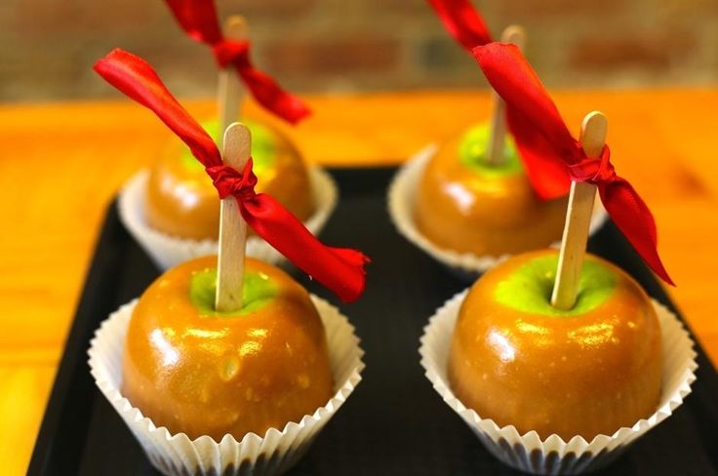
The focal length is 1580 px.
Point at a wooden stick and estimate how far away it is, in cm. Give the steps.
Location: (578, 218)
Endpoints: (561, 308), (596, 111)
Span in pixels = √((596 − 561)² + (308 − 111)²) = 200 px
True span ≈ 7.4 cm
Distance from the camera = focal length × true span ÷ span in pixels = 1580 × 7.4 ÷ 200 = 58.5 cm
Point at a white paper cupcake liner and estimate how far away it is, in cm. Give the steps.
Location: (195, 249)
Endpoints: (129, 229), (330, 214)
Span in pixels = √((330 − 129)² + (229 − 214)²) = 202 px
True span ≈ 9.2 cm
Distance from the camera = focal length × true span ÷ span in pixels = 1580 × 9.2 ÷ 202 = 72.0 cm
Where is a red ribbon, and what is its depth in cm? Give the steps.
Location: (239, 183)
Endpoints: (104, 57), (358, 297)
Span in pixels = √((358 − 104)² + (297 − 57)²) = 349 px
True span ≈ 12.8 cm
Distance from the camera = focal length × true span ÷ span in pixels = 1580 × 12.8 ÷ 349 = 57.9 cm
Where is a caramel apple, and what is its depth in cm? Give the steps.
Location: (557, 350)
Endpoints: (454, 337), (660, 364)
Span in pixels = √((660 − 454)² + (364 − 337)²) = 208 px
True span ≈ 7.8 cm
Distance from the camera = focal length × true span ÷ span in pixels = 1580 × 7.8 ÷ 208 = 59.2 cm
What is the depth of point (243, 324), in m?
0.580
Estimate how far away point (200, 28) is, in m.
0.691
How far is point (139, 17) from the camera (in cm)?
103.0
